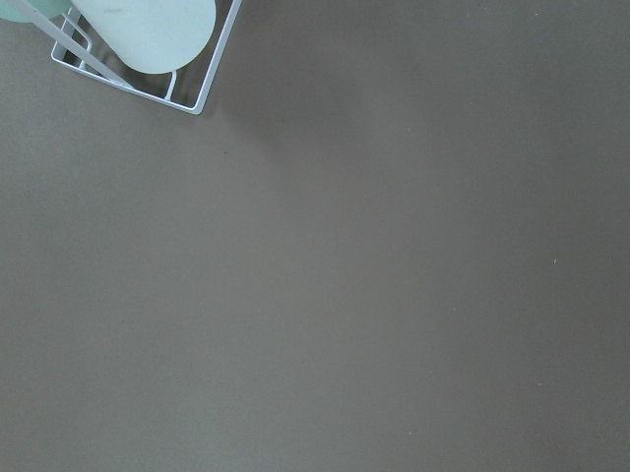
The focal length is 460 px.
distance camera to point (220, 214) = 388 millimetres.
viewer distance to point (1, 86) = 398 millimetres.
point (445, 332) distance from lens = 378 millimetres.
